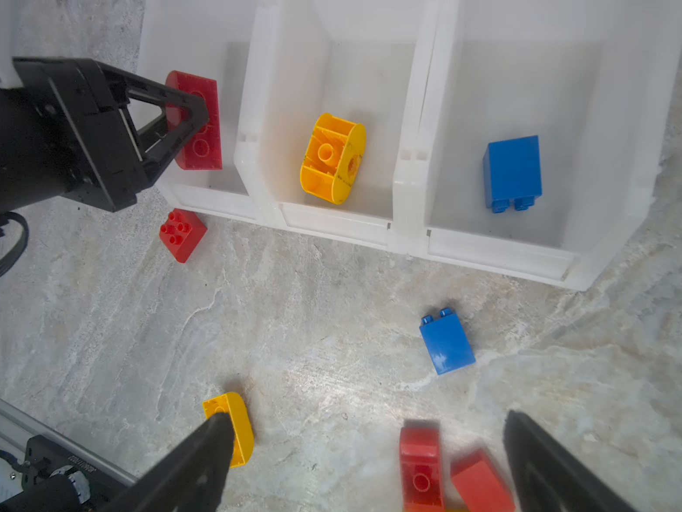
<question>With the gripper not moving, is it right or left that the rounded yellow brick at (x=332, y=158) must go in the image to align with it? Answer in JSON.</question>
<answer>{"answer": "right"}</answer>
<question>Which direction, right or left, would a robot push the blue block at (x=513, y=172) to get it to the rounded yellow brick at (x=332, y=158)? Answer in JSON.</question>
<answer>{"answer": "left"}</answer>
